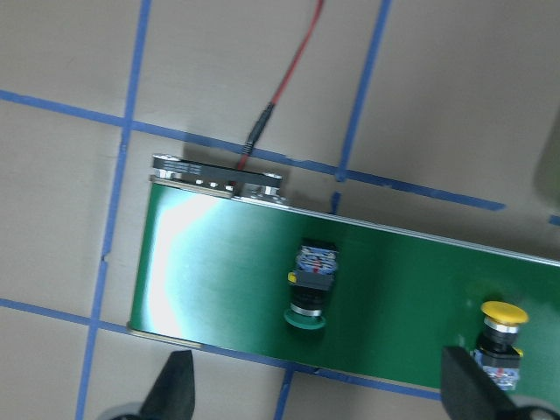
How far is the yellow button seen at (x=504, y=312) from where the picture was taken (cm)? Digits only. 37.5
Is the gripper more to the left than the yellow button seen at (x=504, y=312) is? Answer yes or no. yes
